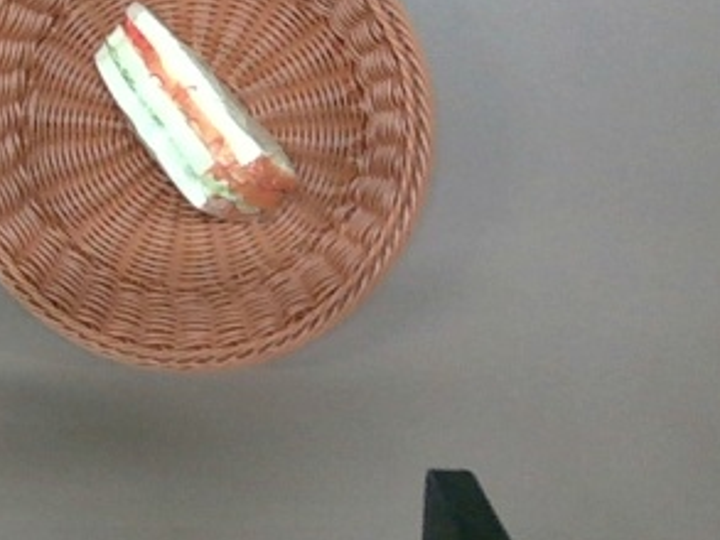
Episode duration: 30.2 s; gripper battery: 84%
Query: The surface at (517, 391) farther than the surface at (62, 33) by, in millimeters? A rough figure will do. Spell it out.
Result: One hundred six millimetres
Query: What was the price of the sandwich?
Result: The photo cannot show its price.
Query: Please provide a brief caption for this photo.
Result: A sandwich in a woven basket
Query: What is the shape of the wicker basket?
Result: The wicker basket is round.
Query: What depth does the camera see the round reddish-brown wicker basket at pixel (28, 241) at, in millimeters? A rough figure will do. Spell it out.
Result: Five hundred eighty millimetres
Query: What's the distance to the surface at (536, 35) from the camera position, in millimeters? A rough figure will do. Spell it out.
Result: Six hundred twenty-five millimetres
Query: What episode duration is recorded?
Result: 30.2 s
Query: What distance separates the sandwich at pixel (195, 114) from the camera, in millimeters? A rough figure will do. Spell it out.
Result: Five hundred seven millimetres
